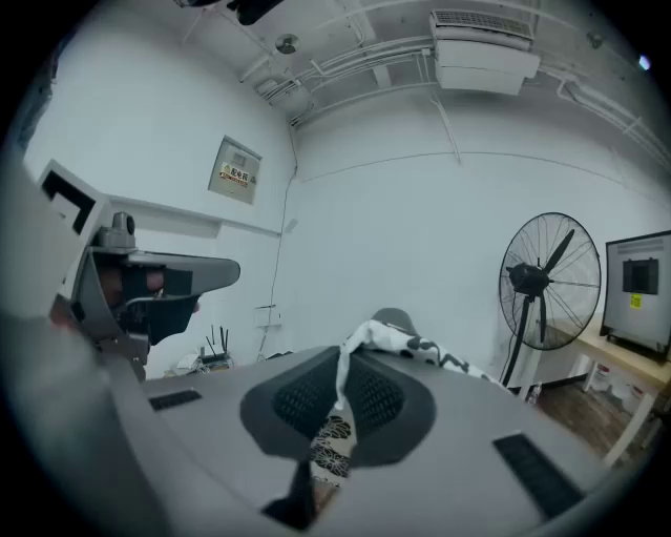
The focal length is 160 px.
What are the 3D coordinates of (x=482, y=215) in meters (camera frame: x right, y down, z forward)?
(1.191, -0.426, 0.971)

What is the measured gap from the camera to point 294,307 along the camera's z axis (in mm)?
1778

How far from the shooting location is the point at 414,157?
48.46 inches

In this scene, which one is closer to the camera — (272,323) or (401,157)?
(401,157)

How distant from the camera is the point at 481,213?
0.974 m

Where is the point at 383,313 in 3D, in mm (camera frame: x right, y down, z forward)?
(390, 367, 1229)

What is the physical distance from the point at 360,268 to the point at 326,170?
1215 millimetres

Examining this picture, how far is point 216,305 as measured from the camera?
120.4 cm

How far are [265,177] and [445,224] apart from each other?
6.065 feet

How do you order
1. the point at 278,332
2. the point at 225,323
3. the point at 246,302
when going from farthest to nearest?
the point at 278,332
the point at 246,302
the point at 225,323

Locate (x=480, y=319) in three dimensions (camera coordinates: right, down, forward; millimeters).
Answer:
(1136, 410, 953)

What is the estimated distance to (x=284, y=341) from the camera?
181.1 centimetres

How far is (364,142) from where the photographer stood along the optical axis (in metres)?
1.466

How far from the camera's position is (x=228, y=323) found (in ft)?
4.189

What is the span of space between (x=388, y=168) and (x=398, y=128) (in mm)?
546

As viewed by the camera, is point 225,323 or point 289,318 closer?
point 225,323

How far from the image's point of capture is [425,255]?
1.189 m

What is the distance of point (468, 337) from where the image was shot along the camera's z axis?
983mm

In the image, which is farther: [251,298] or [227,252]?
[251,298]

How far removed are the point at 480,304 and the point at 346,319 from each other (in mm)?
1173

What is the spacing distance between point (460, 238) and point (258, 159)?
2113mm

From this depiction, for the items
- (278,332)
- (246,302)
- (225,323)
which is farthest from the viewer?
(278,332)

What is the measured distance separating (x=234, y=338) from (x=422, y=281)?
1.777 m
